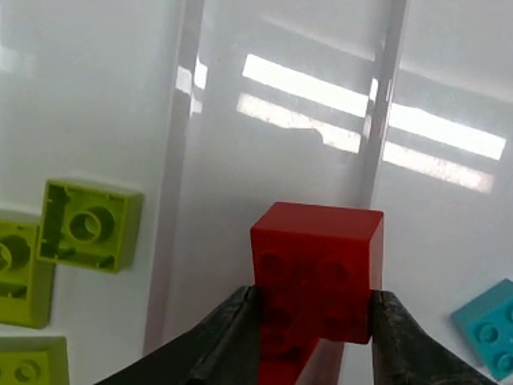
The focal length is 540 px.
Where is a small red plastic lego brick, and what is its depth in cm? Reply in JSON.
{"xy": [317, 254], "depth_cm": 13.4}
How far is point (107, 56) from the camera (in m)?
0.22
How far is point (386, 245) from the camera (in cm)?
24.2
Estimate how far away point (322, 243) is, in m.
0.13
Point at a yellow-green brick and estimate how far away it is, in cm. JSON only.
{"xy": [17, 367], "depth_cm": 21.5}
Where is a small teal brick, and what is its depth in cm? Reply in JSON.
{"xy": [502, 325], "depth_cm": 23.3}
